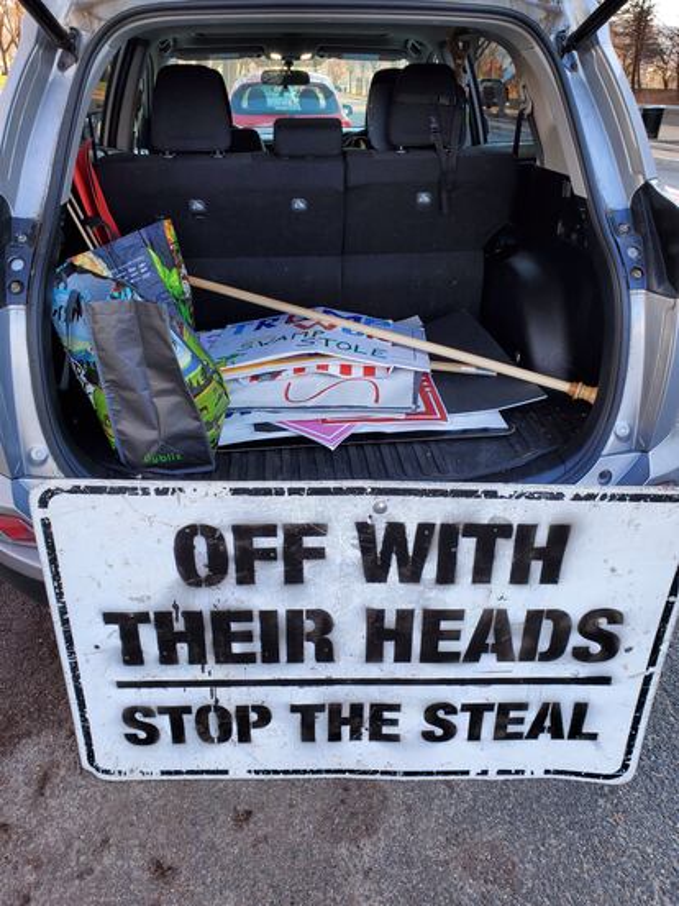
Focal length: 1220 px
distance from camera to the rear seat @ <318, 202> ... 3.2 metres.
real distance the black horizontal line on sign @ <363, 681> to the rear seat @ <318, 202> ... 1.5 metres.
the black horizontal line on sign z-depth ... 2.2 metres.
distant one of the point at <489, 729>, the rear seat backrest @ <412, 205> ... The rear seat backrest @ <412, 205>.
